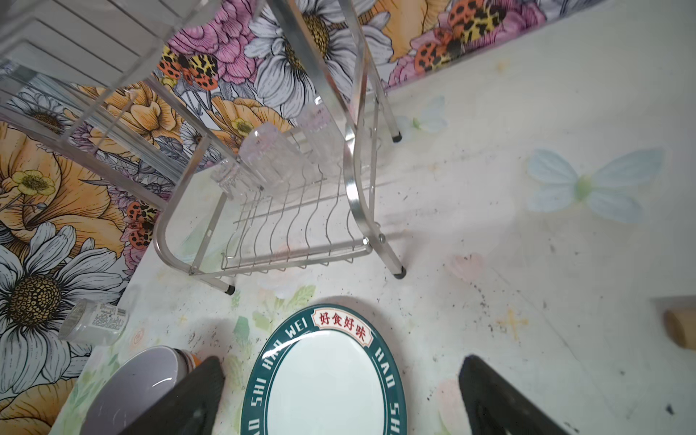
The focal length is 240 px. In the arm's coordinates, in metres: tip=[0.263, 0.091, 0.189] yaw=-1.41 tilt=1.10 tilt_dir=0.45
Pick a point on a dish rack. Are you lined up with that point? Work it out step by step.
Dish rack: at (313, 225)
Spot straight below the gripper: (434, 382)
Error right in the image ~ -0.159 m
Error up in the image ~ 0.222 m
Image right, in the arm's axes = (cos(yaw), sin(yaw)) = (cos(-1.41), sin(-1.41)) = (0.160, -0.987)
Image up, in the arm's axes = (-sin(yaw), cos(yaw)) = (0.987, 0.160)
Move = error right * image right + error up * image up = -0.159 * (0.160, -0.987) + 0.222 * (0.987, 0.160) = (0.194, 0.192) m
Target = tip + move = (0.263, 0.091) + (0.194, 0.192) = (0.457, 0.283) m
Distance to move = sqrt(0.194**2 + 0.192**2) = 0.273 m
Lined up (within 0.02 m)? 0.273 >= 0.02, so no
